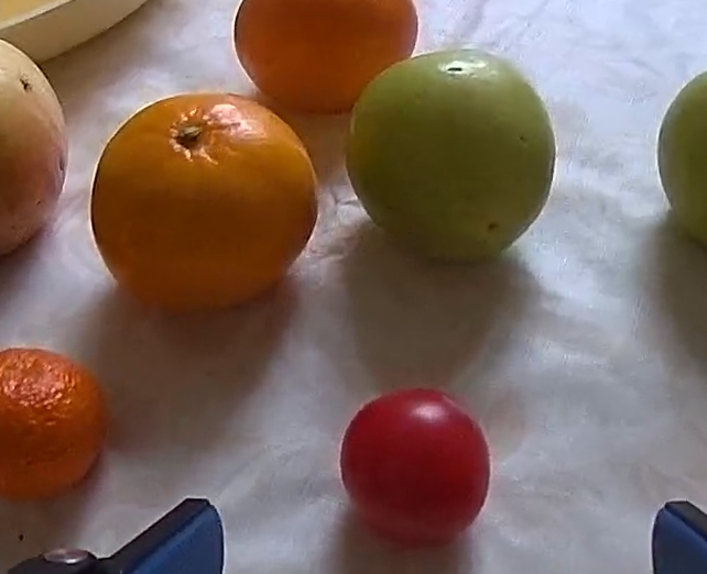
Input: Okay, the point at (542, 550) versus the point at (444, 310): which one's closer to the camera?
A) the point at (444, 310)
B) the point at (542, 550)
Output: B
Input: Depth to the point at (31, 417), please.
A) 0.354 m
B) 0.161 m
C) 0.776 m
Output: B
Input: dist the point at (534, 483) to the point at (111, 184)?
A) 0.253 m
B) 0.118 m
Output: B
Input: Tell me how far into the scene the point at (19, 331) sits, measured from the camera.
A) 0.098 m
B) 0.209 m
Output: B
Input: How far away from the viewer does the point at (111, 184) sit?
A) 0.269 m
B) 0.188 m
Output: B
Input: From the camera, how far is the point at (534, 483)?
A) 0.341 m
B) 0.171 m
Output: B
